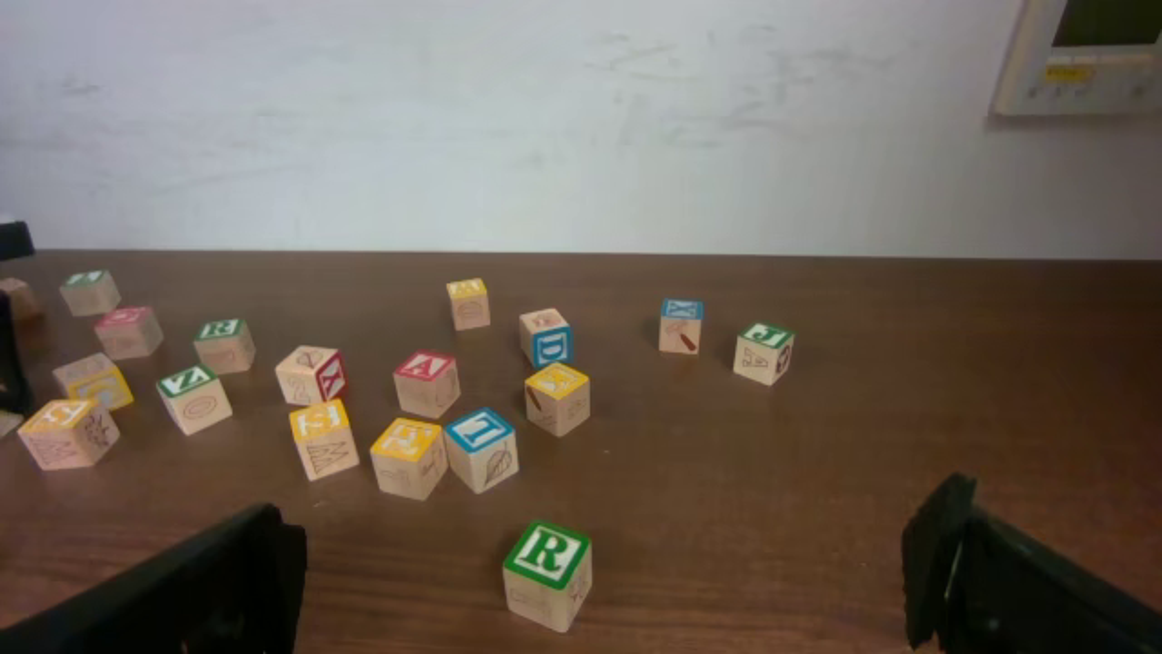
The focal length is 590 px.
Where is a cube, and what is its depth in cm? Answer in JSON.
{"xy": [547, 571], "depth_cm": 25.1}
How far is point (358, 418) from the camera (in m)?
0.398
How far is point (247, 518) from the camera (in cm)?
8.2
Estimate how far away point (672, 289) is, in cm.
55.2
